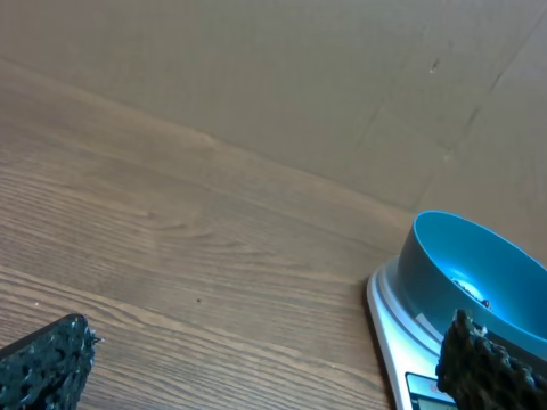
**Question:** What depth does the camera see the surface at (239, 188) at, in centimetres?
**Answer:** 49.6 centimetres

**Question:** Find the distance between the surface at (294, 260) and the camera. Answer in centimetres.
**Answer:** 41.0 centimetres

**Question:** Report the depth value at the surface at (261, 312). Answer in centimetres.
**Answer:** 32.8 centimetres

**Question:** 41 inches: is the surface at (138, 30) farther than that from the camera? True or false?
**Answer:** false

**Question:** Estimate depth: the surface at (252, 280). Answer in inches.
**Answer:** 14.1 inches

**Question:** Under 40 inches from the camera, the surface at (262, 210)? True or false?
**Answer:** true

